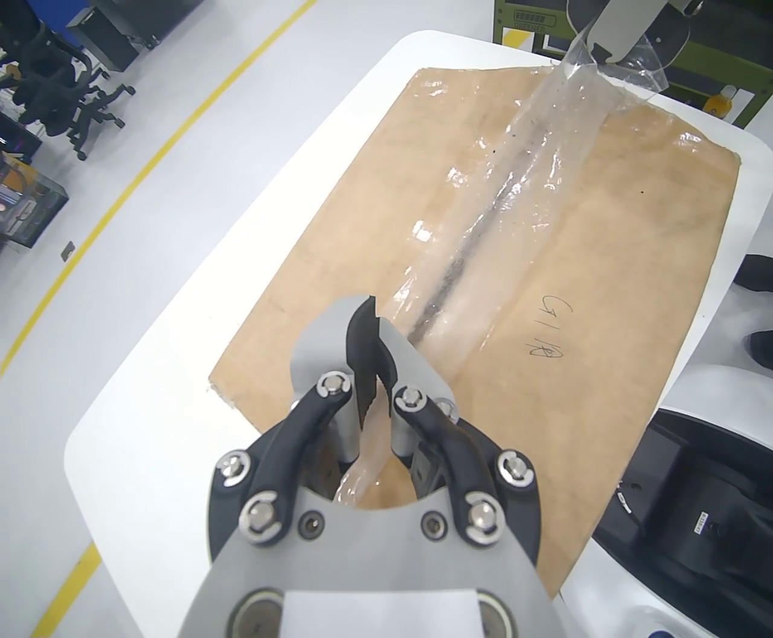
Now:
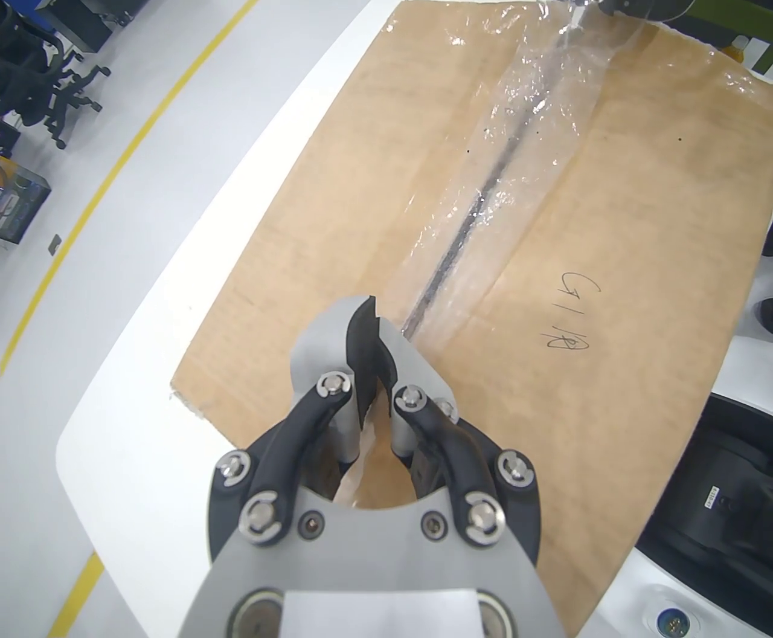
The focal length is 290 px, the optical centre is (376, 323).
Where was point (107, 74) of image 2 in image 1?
[132, 93]
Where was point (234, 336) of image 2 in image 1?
[265, 339]
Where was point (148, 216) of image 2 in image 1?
[163, 229]
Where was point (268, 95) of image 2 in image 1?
[285, 123]
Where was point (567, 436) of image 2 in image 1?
[545, 427]
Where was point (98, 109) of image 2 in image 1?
[120, 125]
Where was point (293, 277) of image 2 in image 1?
[320, 291]
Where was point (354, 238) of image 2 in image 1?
[373, 261]
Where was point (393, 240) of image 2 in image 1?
[406, 264]
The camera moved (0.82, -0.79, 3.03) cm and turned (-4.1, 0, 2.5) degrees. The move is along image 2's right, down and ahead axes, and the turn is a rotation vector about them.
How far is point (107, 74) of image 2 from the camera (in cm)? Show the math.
In image 1: (132, 93)
Lens distortion: too large to triangulate
Depth by eye: about 192.8 cm
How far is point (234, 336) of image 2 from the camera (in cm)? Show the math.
In image 1: (265, 339)
Lens distortion: small
With the camera's turn undone = (265, 339) rotated by (4.1, 0, -2.5) degrees = (266, 323)
Parallax in x = 266 - 234 = 32 px
Pixels from centre = 266 - 376 = -110 px
Depth = (focal length * move right - pixels from centre * move ahead) / parallax = (290 * 0.82 - (-110) * 3.03) / 32 = (237.8 - (-333.3)) / 32 = 571.1 / 32 = 17.8 cm
